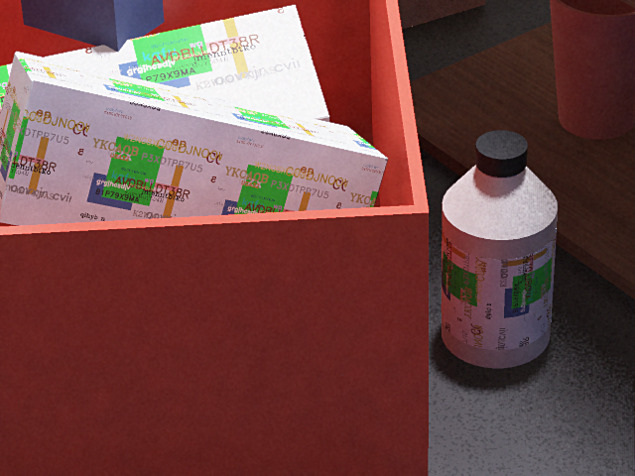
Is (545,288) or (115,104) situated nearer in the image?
(115,104)

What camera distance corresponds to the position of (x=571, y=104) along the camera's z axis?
1213mm

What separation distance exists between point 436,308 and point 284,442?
22.8 cm

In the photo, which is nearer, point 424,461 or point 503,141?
point 424,461

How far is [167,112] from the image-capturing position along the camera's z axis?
2.829 feet

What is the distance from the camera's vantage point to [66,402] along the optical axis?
34.44 inches

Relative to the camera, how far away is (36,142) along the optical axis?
847 millimetres

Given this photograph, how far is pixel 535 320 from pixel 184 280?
0.940 ft

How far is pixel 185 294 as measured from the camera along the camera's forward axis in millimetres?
834

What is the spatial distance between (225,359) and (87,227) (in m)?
0.105

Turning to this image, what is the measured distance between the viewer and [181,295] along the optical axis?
83.5 cm

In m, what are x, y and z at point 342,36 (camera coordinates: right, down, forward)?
(0.018, -0.143, 1.203)

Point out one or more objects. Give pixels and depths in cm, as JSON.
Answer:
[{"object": "box", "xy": [164, 152], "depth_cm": 86.8}]

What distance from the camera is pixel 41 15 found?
3.570 ft

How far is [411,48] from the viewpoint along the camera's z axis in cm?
135.5

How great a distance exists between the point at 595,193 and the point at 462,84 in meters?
0.167

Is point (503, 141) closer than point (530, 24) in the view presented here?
Yes

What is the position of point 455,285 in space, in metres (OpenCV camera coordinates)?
(0.084, 0.028, 1.025)
